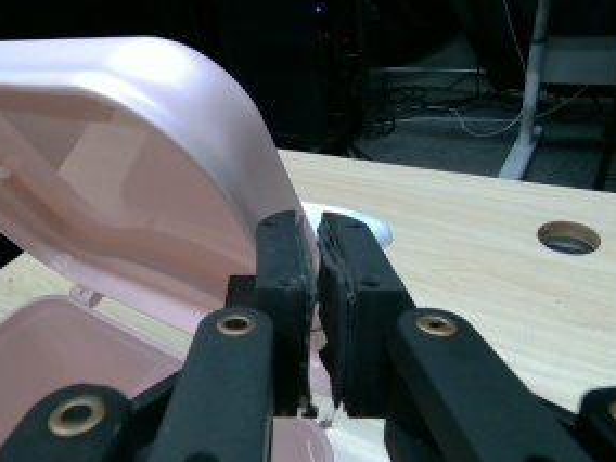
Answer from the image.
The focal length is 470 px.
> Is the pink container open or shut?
It is open
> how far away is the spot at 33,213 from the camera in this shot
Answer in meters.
0.23
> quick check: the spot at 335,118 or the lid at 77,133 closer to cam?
lid at 77,133
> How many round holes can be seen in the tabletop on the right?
Just one
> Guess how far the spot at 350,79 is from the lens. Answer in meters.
1.96
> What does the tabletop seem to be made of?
It seems to be made of light-coloured wood or a wood-look board.
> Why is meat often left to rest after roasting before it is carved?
Resting helps the meat hold on to its juices when it is cut.
